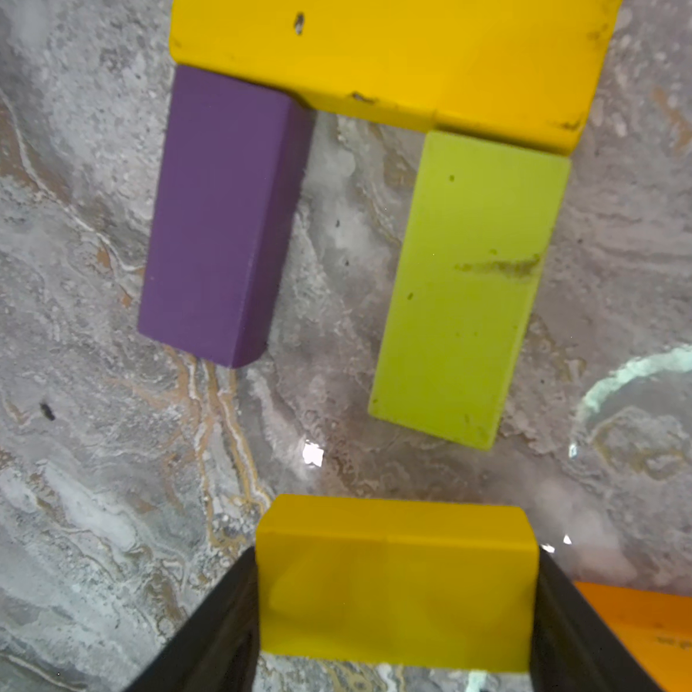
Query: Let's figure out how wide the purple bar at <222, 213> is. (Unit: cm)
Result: Just about 3.2 centimeters.
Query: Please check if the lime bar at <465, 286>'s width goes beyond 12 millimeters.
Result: yes
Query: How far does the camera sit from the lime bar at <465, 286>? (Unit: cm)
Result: The camera is 8.5 centimeters from the lime bar at <465, 286>.
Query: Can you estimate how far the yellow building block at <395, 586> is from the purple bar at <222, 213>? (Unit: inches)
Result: Estimated: 3.4 inches.
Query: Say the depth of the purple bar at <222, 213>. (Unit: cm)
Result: Close to 9.1 centimeters.
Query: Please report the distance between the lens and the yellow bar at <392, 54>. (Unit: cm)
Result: It's roughly 7.9 centimeters from the lens.
